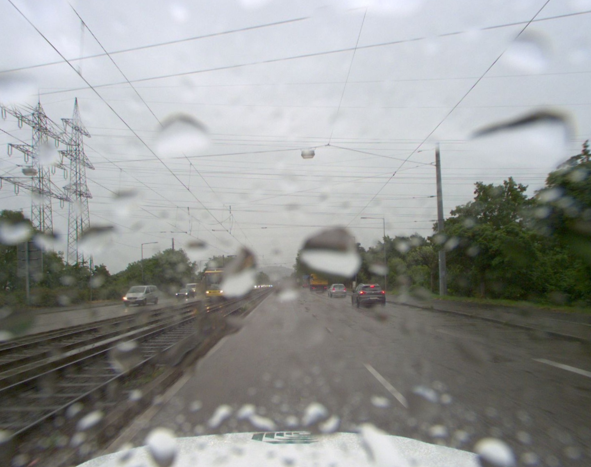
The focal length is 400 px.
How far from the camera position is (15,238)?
133 ft

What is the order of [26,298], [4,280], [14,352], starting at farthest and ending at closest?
[4,280]
[26,298]
[14,352]

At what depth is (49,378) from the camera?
22.1 feet

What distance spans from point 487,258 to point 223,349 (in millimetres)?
18421

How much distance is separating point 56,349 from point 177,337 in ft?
11.6

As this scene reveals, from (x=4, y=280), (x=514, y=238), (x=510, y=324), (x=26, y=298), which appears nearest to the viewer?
(x=510, y=324)

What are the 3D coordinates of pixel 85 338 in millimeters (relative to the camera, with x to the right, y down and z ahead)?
(-7068, 3496, 12697)

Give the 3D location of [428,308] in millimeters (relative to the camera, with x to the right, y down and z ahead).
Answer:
(7311, 4193, 22137)

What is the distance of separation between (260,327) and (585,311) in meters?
11.6

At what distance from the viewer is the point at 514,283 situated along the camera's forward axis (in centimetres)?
3137

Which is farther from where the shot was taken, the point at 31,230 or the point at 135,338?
the point at 31,230

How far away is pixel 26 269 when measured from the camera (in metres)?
33.4

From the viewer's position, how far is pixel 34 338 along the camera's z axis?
1217 cm

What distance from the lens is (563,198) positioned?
13.7 metres

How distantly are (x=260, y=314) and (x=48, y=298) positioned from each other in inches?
1050

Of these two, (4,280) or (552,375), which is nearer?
(552,375)

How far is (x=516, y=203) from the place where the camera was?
3084 centimetres

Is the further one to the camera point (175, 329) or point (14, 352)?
point (175, 329)

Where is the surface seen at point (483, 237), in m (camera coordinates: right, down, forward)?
(10.30, 0.31, 22.50)

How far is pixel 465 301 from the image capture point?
23.6 m

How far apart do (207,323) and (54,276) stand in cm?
3787

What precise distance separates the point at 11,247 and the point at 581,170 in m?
45.5

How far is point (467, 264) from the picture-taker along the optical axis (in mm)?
36975
